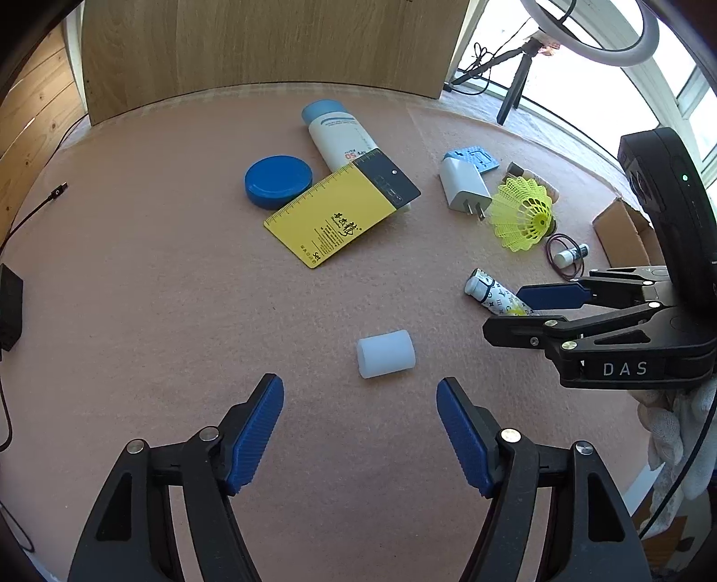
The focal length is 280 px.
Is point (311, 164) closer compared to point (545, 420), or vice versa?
point (545, 420)

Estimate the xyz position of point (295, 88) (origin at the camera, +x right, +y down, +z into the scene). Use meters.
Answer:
(-0.083, -0.278, 0.267)

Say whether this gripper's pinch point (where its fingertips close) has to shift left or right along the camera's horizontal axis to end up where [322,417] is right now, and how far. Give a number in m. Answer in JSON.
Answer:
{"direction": "left", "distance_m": 0.020}

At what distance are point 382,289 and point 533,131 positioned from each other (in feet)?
1.691

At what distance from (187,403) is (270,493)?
0.066m

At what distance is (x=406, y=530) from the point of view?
11.7cm

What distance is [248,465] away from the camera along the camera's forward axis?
2.81 inches

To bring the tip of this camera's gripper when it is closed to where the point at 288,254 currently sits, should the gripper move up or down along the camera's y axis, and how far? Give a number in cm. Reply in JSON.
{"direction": "up", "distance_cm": 6.7}

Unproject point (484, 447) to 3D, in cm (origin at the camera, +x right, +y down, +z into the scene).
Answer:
(3.7, 4.2, 6.8)

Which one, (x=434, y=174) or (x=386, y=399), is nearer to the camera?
(x=386, y=399)

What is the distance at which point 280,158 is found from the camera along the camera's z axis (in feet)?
0.606

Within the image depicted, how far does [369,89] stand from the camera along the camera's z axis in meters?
0.295

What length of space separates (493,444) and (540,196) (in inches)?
7.87

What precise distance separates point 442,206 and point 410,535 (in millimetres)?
241

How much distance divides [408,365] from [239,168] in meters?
0.199

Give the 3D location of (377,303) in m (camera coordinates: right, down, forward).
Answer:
(0.010, -0.001, 0.168)

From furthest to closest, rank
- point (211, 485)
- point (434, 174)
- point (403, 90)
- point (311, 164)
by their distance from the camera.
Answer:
point (403, 90), point (434, 174), point (311, 164), point (211, 485)

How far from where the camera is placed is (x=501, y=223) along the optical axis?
21.2cm

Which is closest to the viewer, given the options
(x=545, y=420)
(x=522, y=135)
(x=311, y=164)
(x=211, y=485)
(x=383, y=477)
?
(x=211, y=485)

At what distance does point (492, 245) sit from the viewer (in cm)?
21.0

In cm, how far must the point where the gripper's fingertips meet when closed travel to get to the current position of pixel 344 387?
1.9

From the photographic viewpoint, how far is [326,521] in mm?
113

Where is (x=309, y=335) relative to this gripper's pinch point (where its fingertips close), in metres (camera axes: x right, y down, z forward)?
(-0.028, -0.018, 0.021)

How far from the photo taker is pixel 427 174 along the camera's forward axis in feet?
0.751

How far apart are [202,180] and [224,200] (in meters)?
0.036

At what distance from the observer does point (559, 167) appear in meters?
0.333
